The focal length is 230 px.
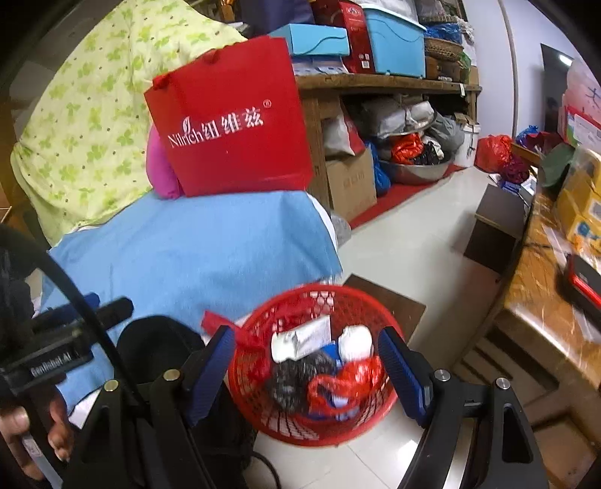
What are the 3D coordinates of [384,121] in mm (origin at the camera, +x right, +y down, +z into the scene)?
(385, -691, 907)

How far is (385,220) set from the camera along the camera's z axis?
1.027 meters

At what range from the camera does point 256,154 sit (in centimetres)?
41.0

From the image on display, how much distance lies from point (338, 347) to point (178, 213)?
0.476 meters

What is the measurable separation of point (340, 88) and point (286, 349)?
772 millimetres

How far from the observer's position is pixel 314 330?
344mm

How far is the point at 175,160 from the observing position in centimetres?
46.4

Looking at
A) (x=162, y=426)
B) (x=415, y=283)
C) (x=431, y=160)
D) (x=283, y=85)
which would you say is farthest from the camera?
(x=431, y=160)

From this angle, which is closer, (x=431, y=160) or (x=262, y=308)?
(x=262, y=308)

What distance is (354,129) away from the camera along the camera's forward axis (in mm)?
818

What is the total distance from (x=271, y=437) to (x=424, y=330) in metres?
0.579

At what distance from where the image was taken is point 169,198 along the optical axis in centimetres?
60.9

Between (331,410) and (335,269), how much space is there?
251mm

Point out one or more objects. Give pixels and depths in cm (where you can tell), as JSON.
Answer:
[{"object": "metal basin", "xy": [417, 167], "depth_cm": 107.1}, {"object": "white wrapper", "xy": [300, 340], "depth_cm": 32.0}, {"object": "red mesh basket", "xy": [300, 301]}, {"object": "red plastic bag", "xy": [349, 380]}, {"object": "blue-covered bed", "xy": [195, 248], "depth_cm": 39.0}, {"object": "cluttered wooden table", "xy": [544, 301]}]

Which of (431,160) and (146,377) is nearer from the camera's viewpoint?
(146,377)

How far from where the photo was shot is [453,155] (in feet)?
3.714

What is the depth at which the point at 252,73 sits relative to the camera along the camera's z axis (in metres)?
0.283

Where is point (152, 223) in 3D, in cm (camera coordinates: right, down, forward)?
(-40.1, -11.1, 51.0)
